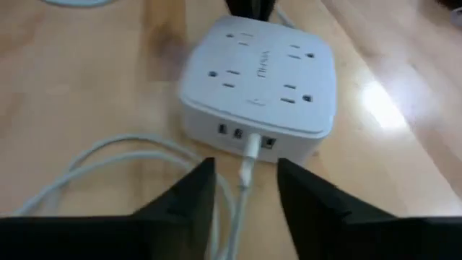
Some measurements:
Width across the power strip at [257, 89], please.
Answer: 9.6cm
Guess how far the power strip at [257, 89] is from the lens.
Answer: 14.3cm
